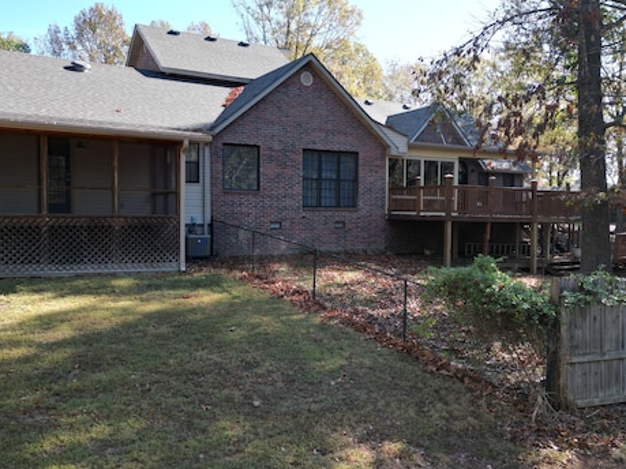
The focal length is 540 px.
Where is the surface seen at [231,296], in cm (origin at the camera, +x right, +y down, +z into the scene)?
(-149, 113, 976)

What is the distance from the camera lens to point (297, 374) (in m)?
5.87

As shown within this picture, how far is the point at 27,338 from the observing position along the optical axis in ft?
22.1

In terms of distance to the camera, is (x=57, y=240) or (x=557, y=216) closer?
(x=57, y=240)

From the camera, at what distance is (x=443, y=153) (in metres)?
19.3

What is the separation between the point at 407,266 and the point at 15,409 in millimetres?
11657

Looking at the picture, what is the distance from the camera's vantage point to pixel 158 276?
11.8m

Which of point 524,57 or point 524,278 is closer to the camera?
point 524,57

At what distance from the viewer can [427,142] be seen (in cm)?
1871

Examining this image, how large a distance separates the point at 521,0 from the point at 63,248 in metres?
10.8

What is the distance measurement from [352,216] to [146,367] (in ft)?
38.2

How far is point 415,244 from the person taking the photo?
18.2 m

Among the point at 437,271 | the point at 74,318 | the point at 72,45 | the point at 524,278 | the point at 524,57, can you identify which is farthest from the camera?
the point at 72,45

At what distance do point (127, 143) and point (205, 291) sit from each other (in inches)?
253

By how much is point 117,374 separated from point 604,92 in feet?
32.6

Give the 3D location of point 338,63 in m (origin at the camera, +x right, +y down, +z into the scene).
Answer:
(1.82, -12.06, 37.79)

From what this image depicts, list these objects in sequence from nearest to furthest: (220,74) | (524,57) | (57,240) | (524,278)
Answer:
(524,57)
(57,240)
(524,278)
(220,74)

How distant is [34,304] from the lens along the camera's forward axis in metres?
8.70

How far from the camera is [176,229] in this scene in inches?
505

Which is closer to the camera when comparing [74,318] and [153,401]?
[153,401]

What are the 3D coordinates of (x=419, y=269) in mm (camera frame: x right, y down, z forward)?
(2899, 947, 14655)

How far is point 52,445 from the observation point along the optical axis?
400 cm

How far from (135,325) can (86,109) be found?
785 centimetres
